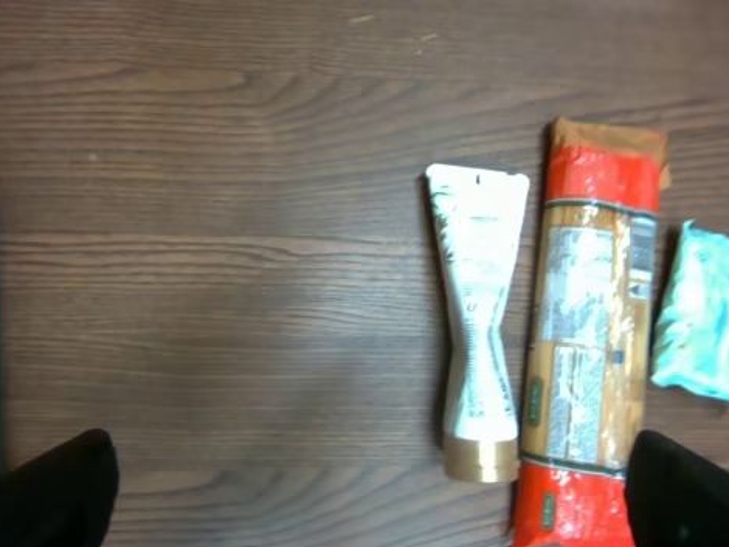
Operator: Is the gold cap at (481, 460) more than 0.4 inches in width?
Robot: yes
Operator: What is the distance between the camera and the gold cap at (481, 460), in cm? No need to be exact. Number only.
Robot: 31
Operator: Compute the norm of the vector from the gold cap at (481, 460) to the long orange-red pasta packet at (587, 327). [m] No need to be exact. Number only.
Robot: 0.12
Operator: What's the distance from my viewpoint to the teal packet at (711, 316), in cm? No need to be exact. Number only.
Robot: 36
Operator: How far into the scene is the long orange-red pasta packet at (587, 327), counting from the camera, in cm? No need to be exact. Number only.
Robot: 34
